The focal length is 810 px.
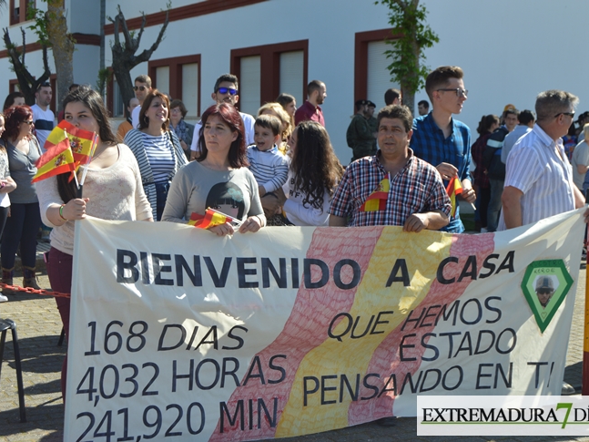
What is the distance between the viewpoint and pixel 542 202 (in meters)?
5.54

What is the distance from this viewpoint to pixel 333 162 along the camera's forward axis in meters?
6.27

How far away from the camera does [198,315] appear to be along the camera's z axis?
4.39 m

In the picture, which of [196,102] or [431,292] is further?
[196,102]

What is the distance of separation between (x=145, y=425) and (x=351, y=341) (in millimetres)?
1280

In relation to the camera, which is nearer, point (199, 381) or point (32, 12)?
point (199, 381)

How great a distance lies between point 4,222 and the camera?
8.61 m

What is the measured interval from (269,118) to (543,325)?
3058 millimetres

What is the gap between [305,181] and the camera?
619cm

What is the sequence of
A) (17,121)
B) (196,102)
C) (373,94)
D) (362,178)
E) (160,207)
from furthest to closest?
(196,102)
(373,94)
(17,121)
(160,207)
(362,178)

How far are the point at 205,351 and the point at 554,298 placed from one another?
235 cm

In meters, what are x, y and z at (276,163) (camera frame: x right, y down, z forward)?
(-0.16, -0.50, 7.02)

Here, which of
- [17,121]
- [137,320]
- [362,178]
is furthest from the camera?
[17,121]

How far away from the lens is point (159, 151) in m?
6.94

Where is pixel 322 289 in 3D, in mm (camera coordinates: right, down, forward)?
(164, 396, 4695)

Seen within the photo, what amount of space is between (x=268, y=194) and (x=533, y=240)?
244 cm

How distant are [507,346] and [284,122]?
3.50 m

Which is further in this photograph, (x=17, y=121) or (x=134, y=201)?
(x=17, y=121)

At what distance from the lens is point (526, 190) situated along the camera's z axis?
5.49m

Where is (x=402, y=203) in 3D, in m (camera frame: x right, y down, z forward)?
(0.68, -0.11, 5.05)

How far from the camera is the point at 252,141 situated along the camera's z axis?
872 centimetres

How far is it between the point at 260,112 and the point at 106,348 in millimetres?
4026

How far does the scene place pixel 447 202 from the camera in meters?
5.10
